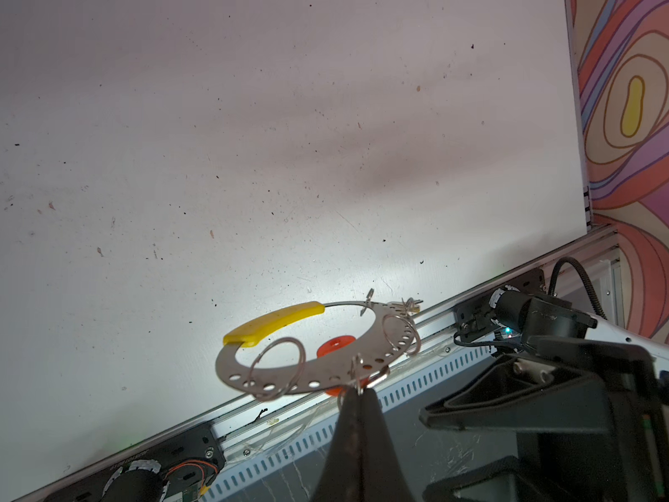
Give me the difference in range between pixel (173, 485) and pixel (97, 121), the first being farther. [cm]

~6.0 cm.

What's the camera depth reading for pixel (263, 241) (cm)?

~39.9 cm.

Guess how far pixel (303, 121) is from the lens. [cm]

~38.9 cm.

